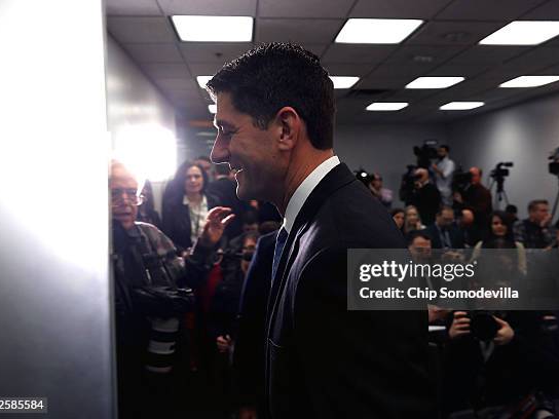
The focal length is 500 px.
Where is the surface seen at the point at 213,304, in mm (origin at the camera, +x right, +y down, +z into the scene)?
(-348, 500, 2651)

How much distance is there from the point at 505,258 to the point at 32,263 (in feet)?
8.71

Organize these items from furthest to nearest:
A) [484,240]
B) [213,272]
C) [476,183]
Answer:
[476,183]
[484,240]
[213,272]

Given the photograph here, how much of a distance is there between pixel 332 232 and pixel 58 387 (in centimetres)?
150

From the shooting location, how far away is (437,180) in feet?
24.7

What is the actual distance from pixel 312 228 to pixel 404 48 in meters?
4.19

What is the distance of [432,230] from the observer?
177 inches

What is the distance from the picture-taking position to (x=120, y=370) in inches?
87.4

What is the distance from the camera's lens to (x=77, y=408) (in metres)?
1.76

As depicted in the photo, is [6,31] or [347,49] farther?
[347,49]

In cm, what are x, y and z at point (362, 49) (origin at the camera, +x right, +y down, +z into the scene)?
(75, -144, 450)

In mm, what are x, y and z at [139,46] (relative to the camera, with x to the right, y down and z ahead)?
(-1190, -1383, 4290)

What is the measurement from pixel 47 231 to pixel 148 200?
2.31 m

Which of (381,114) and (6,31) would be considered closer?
(6,31)

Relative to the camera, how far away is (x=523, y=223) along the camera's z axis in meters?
4.66

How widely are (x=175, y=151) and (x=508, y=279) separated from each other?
5.89 metres

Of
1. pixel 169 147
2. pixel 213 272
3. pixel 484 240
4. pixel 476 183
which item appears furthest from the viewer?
pixel 169 147

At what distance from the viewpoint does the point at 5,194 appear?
1715 mm

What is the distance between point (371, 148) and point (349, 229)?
9.71 m

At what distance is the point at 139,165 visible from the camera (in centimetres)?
445

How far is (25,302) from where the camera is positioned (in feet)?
5.68

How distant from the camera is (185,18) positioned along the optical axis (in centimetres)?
363
